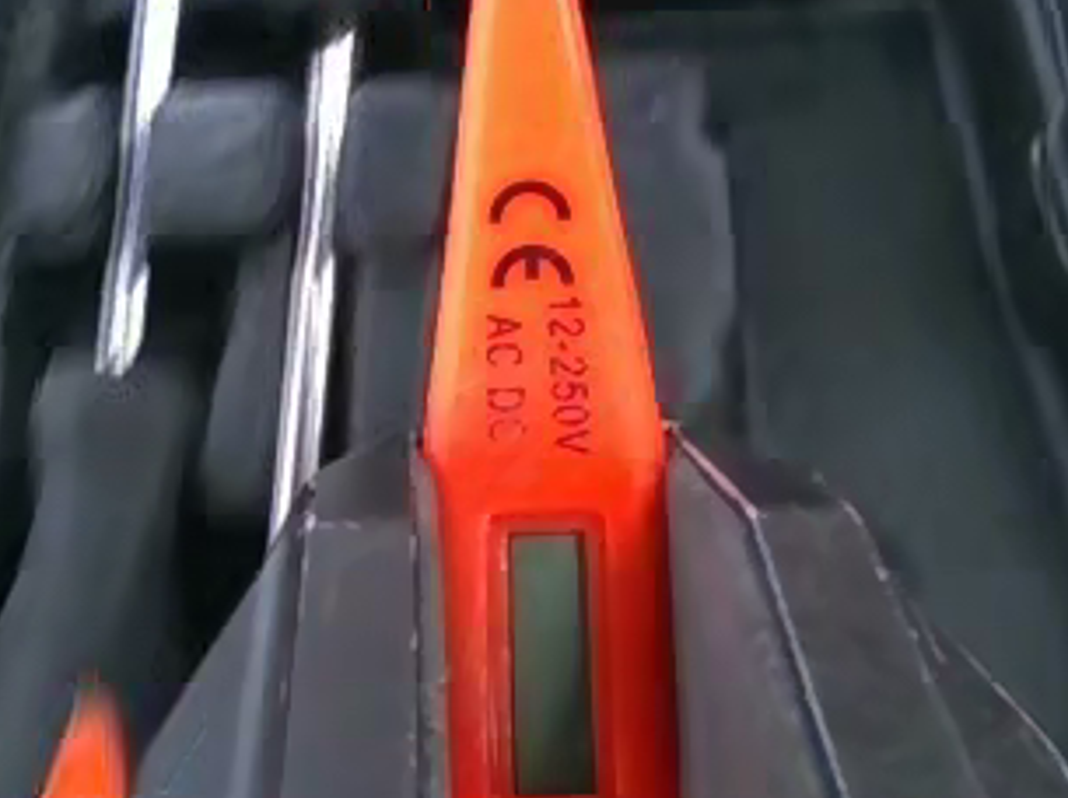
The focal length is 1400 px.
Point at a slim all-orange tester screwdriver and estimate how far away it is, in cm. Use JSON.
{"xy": [537, 512], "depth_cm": 9.0}
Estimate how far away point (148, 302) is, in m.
0.163
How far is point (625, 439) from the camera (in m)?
0.092
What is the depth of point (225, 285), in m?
0.163
